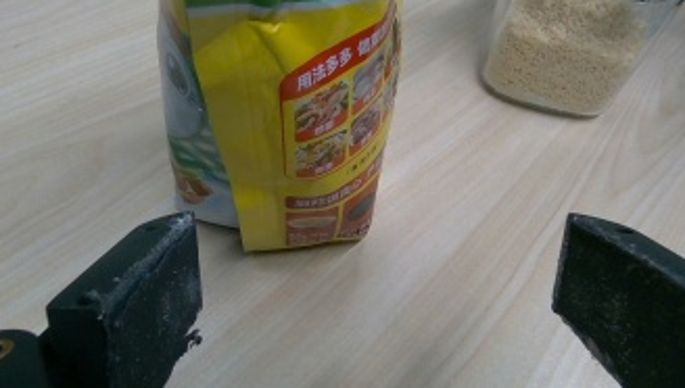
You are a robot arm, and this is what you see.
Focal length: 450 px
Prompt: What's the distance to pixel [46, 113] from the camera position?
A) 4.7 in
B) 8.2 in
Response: B

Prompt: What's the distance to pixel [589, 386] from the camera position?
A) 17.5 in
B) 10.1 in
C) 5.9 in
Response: C

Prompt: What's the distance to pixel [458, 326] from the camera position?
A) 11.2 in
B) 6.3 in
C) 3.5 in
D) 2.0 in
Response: B

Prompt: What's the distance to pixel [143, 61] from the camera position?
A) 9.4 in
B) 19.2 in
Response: A

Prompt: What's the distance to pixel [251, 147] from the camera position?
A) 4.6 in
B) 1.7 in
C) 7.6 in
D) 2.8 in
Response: A

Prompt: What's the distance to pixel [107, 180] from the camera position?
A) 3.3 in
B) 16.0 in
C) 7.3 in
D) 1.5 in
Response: C

